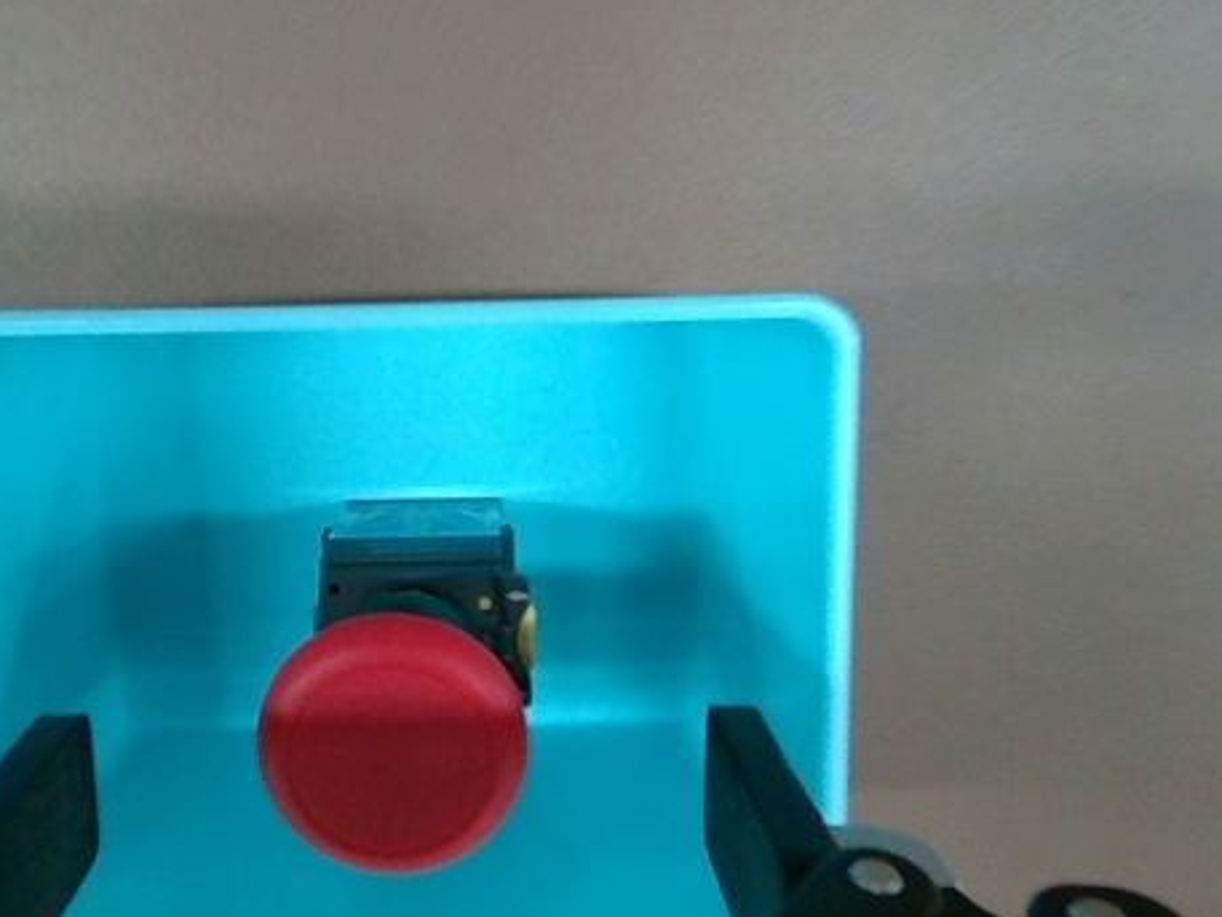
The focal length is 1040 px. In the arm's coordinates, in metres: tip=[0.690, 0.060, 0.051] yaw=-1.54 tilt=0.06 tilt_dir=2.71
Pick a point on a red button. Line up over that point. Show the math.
Red button: pixel (397, 744)
Where the gripper would land: (405, 734)
Gap right in the picture ≈ 0.001 m
Gap up in the picture ≈ 0.008 m
Picture right, in the arm's axes = (cos(yaw), sin(yaw)) = (cos(-1.54), sin(-1.54)) = (0.031, -1.000)
Picture up, in the arm's axes = (-sin(yaw), cos(yaw)) = (1.000, 0.031)
Move = gap right × picture right + gap up × picture up = 0.001 × (0.031, -1.000) + 0.008 × (1.000, 0.031) = (0.008, -0.001) m
New position = tip + move = (0.690, 0.060) + (0.008, -0.001) = (0.698, 0.059) m
Length of the move = √(0.008² + (-0.001)²) = 0.008 m
Lined up before the move (within 0.02 m)? 0.008 < 0.02, so yes
